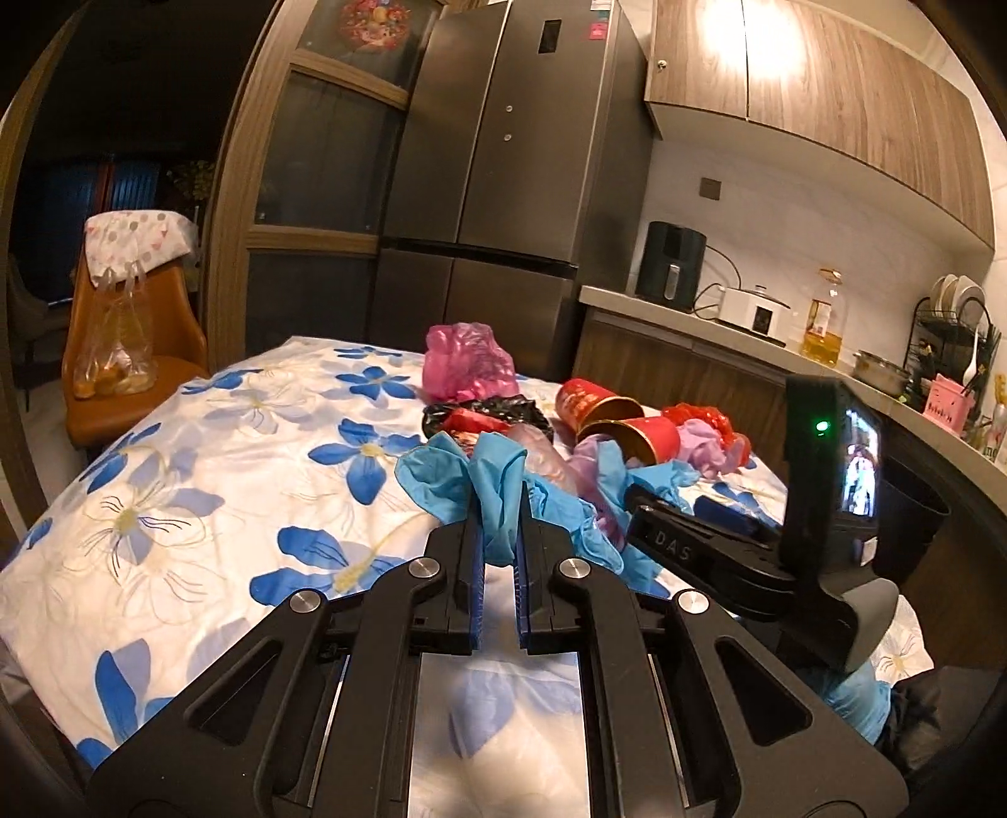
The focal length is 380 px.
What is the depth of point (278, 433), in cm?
27.3
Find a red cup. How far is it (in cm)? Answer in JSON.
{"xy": [582, 401], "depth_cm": 37.9}
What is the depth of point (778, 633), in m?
0.092
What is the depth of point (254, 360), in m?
0.476
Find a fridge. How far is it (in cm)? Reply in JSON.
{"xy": [515, 197], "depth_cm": 95.0}
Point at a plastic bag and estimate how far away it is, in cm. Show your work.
Position in the image: (466, 365)
Edge pixels: (423, 366), (511, 356)
Apparent size = √((511 - 423)² + (366 - 356)²) = 89 px
Physical size ≈ 10.0 cm
Distance from the camera = focal length · physical size / apparent size = 380 · 10.0 / 89 = 42.7 cm
